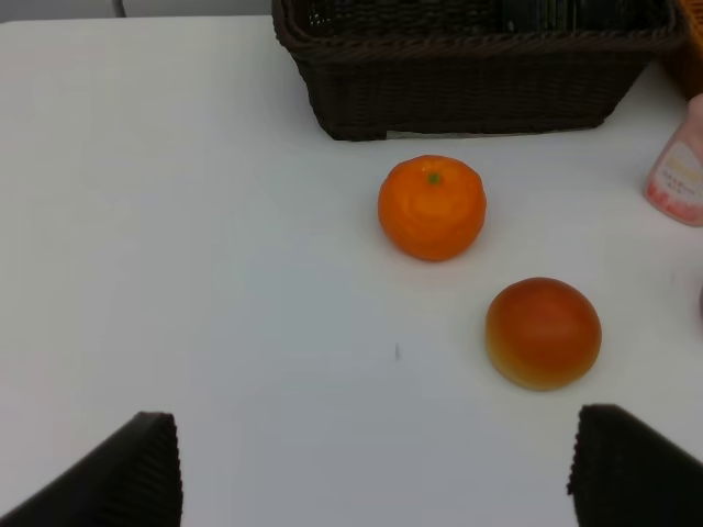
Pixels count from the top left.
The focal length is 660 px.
For the log: distance between the spot at pixel x=598, y=480 and the bare bench near x=199, y=253?
[1] 36 cm [2] 60 cm
1
From the camera, how far is the spot at pixel x=93, y=371?
[1] 38 cm [2] 24 cm [3] 62 cm
1
For this image, determine the depth of the bare bench near x=199, y=253.
[1] 44 cm [2] 86 cm
1
